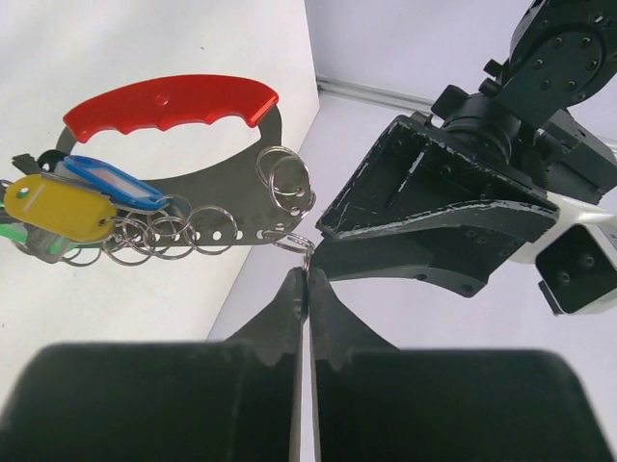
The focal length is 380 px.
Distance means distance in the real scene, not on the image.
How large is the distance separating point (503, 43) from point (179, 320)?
0.78 m

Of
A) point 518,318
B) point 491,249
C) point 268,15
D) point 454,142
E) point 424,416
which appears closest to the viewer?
point 424,416

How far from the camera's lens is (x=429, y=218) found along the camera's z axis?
190 millimetres

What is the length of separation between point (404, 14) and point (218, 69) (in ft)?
1.42

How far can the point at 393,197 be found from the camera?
0.621 ft

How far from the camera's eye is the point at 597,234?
0.20m

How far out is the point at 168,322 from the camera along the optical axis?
608 mm

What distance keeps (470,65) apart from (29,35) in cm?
76.6

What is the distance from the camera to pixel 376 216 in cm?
18.5

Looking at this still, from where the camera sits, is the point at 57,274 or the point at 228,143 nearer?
the point at 57,274

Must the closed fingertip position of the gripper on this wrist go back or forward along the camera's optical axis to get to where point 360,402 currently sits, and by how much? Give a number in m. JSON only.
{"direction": "back", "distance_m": 0.116}

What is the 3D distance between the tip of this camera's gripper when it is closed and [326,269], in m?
0.06

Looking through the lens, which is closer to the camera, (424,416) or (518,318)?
(424,416)

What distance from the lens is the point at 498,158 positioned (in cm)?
20.7

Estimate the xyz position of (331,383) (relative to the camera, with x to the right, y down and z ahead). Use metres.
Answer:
(0.002, 0.017, 0.043)

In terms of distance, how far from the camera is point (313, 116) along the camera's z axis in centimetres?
94.9

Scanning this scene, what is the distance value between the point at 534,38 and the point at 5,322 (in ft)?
1.56

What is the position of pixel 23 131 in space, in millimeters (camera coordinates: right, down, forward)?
(-237, -87, 309)

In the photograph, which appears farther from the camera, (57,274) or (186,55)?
(186,55)

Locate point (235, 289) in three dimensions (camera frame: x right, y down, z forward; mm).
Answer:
(-158, 114, 804)

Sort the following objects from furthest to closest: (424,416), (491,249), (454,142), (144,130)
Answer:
(144,130) → (491,249) → (454,142) → (424,416)

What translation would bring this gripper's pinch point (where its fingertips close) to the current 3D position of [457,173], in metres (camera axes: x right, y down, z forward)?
(0.080, -0.051, 0.050)

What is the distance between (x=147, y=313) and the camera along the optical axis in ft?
1.80

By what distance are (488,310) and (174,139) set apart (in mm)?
631

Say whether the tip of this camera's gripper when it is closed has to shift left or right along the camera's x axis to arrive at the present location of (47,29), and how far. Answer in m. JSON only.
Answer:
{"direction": "left", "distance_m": 0.211}

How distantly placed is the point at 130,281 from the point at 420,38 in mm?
713

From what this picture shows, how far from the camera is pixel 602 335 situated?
0.68 metres
